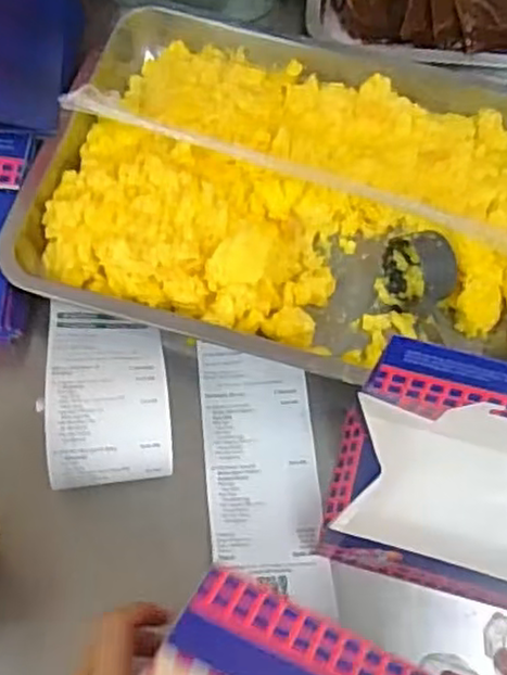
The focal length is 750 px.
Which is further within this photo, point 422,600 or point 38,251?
point 38,251

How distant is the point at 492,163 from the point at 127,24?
1.082 feet

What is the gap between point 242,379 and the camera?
566mm

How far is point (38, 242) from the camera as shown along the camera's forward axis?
0.587 metres

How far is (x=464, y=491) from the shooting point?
54.9 cm

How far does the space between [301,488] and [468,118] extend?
0.342 m

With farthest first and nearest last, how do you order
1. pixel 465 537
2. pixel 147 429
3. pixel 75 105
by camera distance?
pixel 75 105, pixel 465 537, pixel 147 429

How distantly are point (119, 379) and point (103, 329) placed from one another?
0.199ft

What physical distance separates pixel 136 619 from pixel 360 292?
0.325 meters

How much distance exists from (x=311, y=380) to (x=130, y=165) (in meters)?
0.214

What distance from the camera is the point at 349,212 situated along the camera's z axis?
0.622 meters

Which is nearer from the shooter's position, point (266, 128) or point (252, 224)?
point (252, 224)

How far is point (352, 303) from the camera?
0.609 m

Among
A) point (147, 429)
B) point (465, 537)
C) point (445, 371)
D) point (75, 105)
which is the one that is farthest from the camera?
point (75, 105)

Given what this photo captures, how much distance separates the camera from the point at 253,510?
0.519m

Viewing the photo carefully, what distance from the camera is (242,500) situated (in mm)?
521

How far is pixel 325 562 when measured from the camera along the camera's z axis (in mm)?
502

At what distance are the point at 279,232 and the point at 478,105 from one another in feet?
0.703

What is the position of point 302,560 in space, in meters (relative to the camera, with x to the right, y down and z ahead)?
(0.033, 0.151, 0.503)

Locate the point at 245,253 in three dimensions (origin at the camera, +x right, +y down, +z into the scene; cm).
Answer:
(-0.6, -6.0, 54.9)

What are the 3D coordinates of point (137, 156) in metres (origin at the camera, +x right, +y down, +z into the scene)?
(-0.089, -0.138, 0.588)

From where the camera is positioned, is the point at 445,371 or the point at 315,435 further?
the point at 315,435

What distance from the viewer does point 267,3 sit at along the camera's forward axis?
712 mm
